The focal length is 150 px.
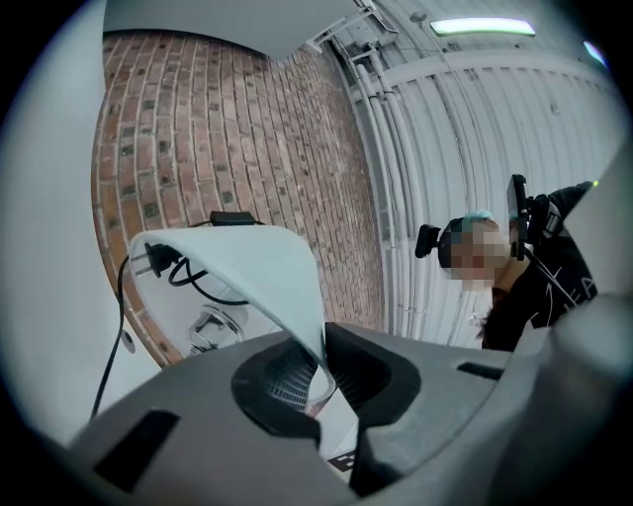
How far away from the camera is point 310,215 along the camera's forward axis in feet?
2.42

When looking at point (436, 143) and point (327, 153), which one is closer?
point (327, 153)

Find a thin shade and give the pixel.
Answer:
(237, 266)

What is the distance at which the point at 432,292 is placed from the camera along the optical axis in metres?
1.66

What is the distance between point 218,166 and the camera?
0.40m

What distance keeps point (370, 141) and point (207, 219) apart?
161.7 cm

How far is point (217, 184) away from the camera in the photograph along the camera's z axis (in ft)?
1.33

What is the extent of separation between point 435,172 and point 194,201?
200.2cm

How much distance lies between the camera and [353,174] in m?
1.12

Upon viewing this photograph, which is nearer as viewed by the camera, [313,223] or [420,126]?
[313,223]

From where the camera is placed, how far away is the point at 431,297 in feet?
5.53

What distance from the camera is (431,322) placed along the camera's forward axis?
1.76 m

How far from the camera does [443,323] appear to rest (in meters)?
1.64

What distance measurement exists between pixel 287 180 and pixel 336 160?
1.678 feet

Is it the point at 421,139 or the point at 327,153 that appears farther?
the point at 421,139

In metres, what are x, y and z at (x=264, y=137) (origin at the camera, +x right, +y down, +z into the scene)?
(-0.226, -0.476, 0.523)

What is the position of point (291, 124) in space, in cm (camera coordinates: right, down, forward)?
(-13.8, -65.1, 62.7)

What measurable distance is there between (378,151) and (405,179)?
36.4cm
